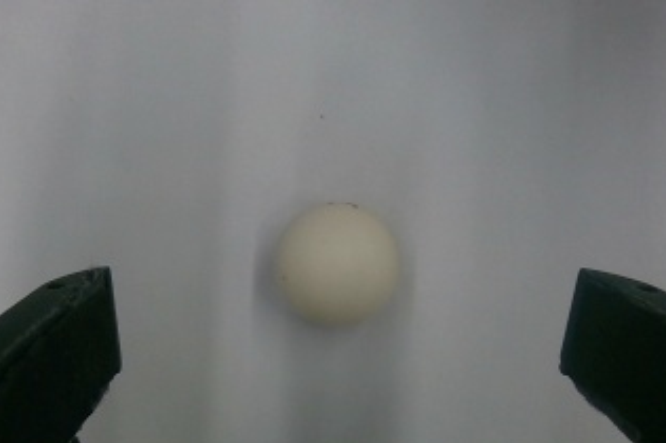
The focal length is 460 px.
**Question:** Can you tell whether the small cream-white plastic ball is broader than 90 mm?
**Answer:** No

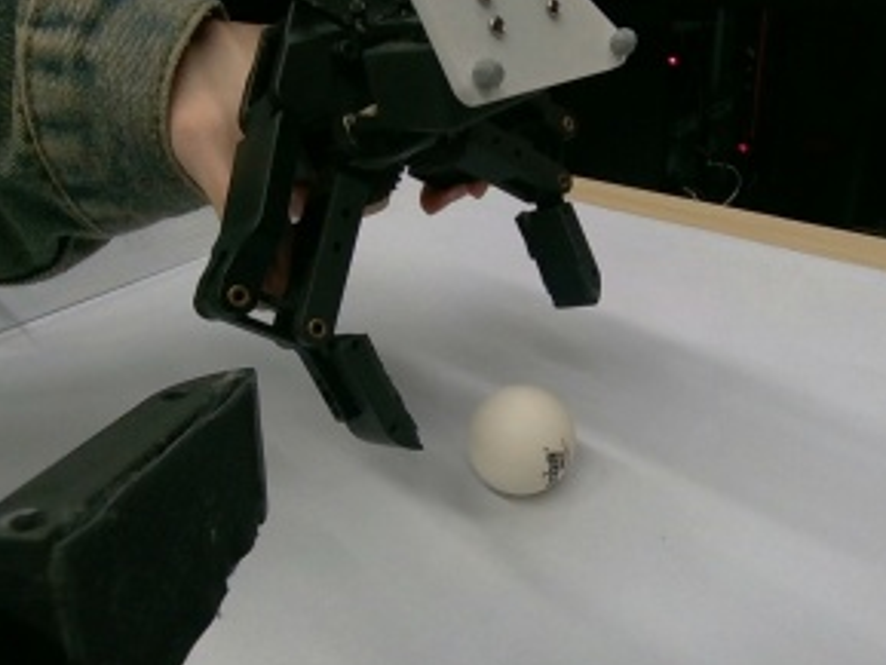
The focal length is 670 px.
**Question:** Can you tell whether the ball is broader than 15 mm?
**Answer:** Yes

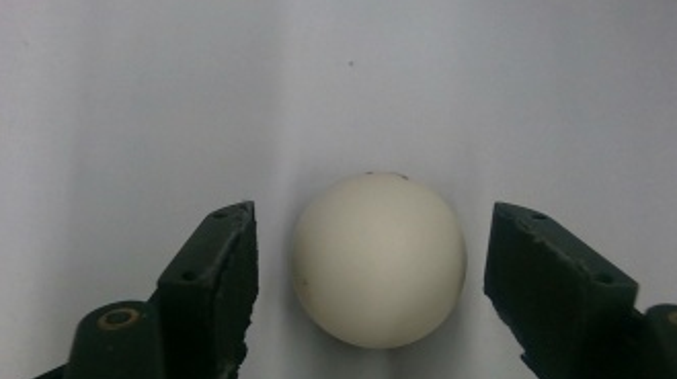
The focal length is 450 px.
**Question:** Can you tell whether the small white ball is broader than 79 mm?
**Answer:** No

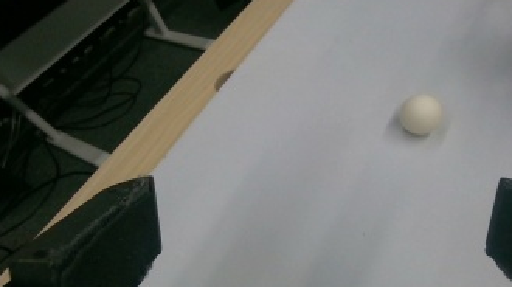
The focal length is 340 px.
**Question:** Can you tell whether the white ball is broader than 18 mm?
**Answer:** Yes

